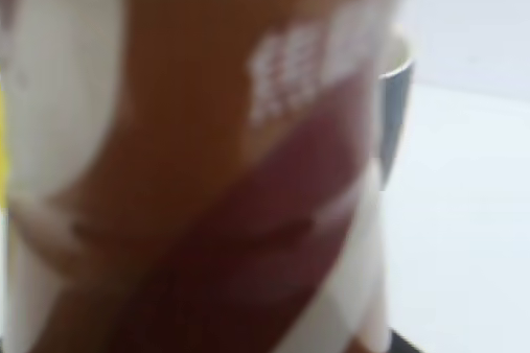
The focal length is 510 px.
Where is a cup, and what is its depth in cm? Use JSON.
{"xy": [397, 64], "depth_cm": 19.8}
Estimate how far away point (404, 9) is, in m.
0.317
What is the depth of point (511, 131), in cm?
30.2
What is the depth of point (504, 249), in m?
0.233
